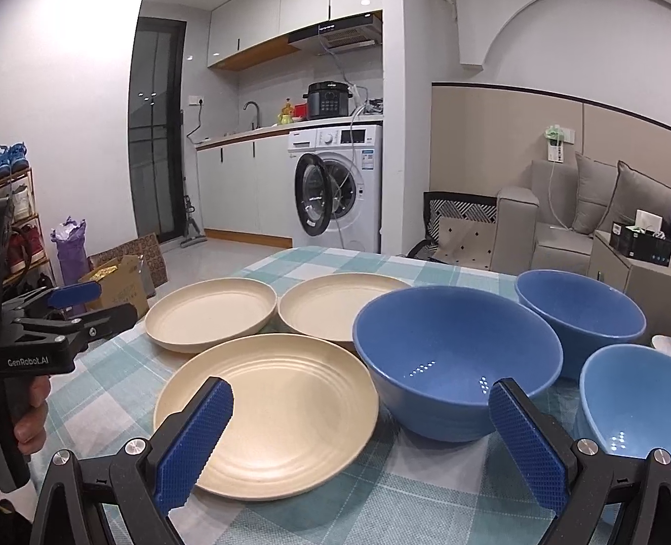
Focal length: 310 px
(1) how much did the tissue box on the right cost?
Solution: i can't tell what the tissue box cost from a photo.
(2) From the camera's point of view, is the large bowl seen at (452, 354) more than 5 in away? Write 1 for yes and 0 for no.
Solution: 1
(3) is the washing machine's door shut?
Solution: no, it's open
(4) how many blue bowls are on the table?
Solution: three blue bowls
(5) Find the depth of the point at (137, 108). Answer in inches.
Solution: Approx. 76.1 in
(6) So is the point at (348, 527) further from the camera than 2 in, would you say? Write 1 for yes and 0 for no.
Solution: 1
